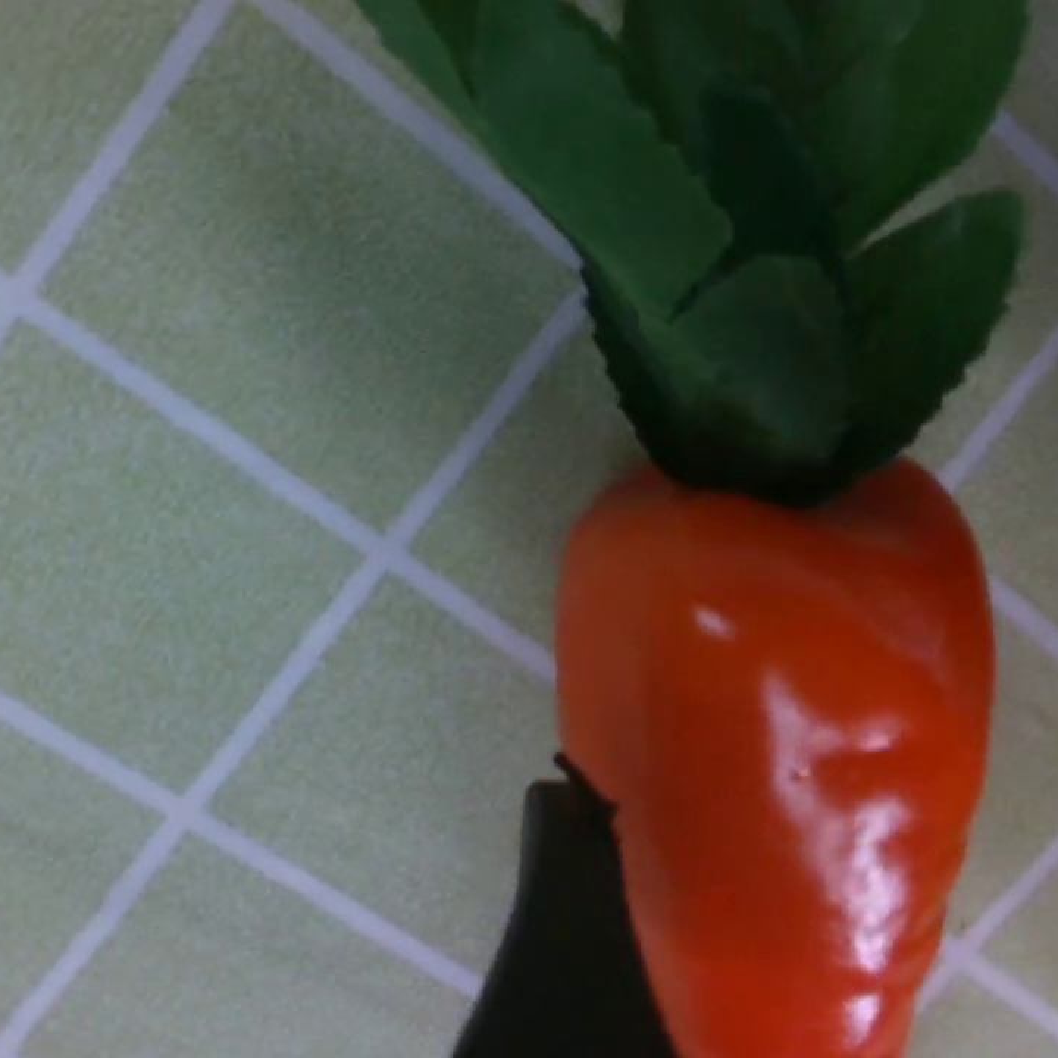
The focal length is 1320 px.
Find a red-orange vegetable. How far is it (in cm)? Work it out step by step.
Pixel: (772, 736)
Opposite edges: (577, 767), (986, 755)
Apparent span = sqrt((986 - 577)**2 + (767 - 755)**2) = 409 px
Actual span ~ 3.8 cm
Distance from the camera = focal length * actual span / apparent span = 1320 * 3.8 / 409 = 12.3 cm
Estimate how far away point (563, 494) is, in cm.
14.9
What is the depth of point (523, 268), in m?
0.142
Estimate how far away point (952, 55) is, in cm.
11.6
